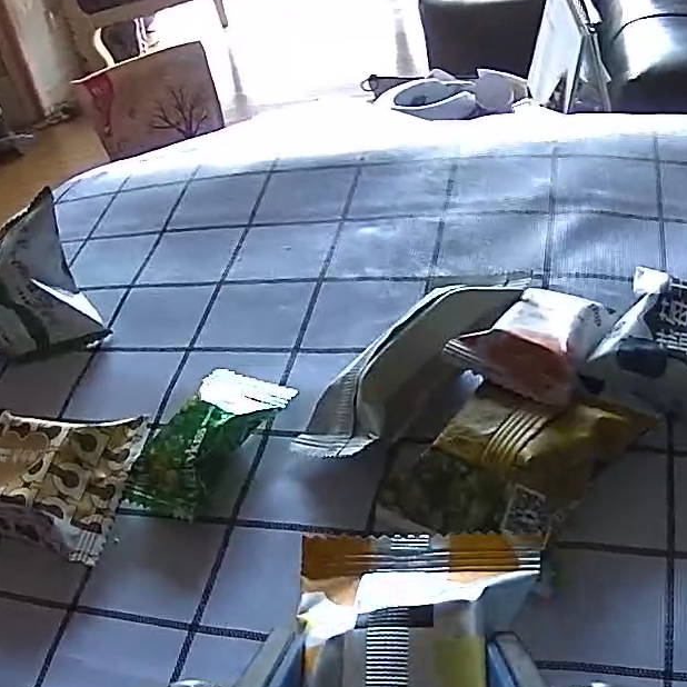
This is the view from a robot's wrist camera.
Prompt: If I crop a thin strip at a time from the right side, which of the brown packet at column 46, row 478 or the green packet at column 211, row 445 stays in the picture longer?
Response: the brown packet

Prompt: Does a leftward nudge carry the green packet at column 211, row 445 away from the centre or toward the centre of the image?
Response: away from the centre

